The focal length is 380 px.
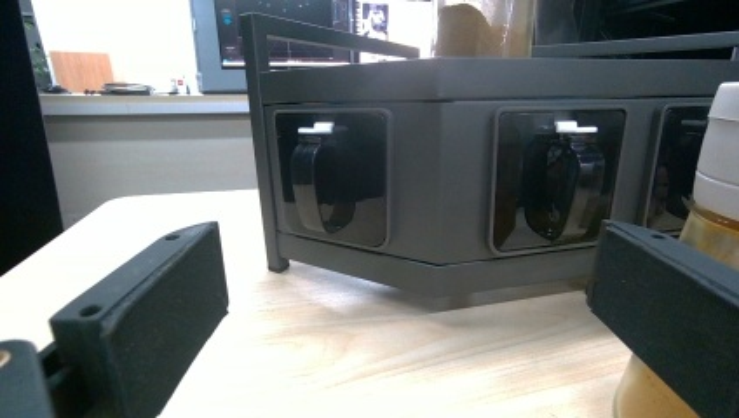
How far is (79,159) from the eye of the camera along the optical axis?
4.516ft

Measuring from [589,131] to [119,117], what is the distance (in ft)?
5.264

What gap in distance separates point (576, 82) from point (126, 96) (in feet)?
5.154

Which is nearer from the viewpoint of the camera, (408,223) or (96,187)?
(408,223)

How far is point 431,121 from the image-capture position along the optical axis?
16.2 centimetres

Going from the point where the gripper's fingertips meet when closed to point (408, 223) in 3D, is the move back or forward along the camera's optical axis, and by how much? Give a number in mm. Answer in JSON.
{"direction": "forward", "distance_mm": 67}

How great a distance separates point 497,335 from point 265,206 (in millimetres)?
146

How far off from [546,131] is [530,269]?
6.8 cm

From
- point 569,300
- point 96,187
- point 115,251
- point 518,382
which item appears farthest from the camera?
point 96,187

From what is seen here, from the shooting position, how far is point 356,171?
188 millimetres

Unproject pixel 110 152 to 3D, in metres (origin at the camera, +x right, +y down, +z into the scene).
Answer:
(-0.965, -0.215, 1.401)

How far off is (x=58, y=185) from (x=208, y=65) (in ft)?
2.566

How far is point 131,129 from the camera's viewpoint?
140.1 centimetres

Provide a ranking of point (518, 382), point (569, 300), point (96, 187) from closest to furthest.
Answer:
point (518, 382)
point (569, 300)
point (96, 187)

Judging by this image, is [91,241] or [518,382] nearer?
[518,382]

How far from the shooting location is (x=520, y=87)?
0.167 metres

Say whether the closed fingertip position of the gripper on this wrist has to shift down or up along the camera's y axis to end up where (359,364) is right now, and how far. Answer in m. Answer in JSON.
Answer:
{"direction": "down", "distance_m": 0.058}

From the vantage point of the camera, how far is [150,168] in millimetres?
1458

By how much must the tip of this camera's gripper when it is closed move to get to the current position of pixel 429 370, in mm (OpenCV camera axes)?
(15, 59, 43)

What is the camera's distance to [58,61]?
2.987 meters

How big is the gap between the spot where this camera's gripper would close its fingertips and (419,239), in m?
0.068

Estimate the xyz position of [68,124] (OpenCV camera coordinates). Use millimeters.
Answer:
(-1070, -305, 1337)

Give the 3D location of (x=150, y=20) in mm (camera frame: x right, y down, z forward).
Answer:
(-1768, -1536, 3034)

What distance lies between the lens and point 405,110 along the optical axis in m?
0.168

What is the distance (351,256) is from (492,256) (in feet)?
0.237

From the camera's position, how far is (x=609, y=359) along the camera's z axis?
16.1cm
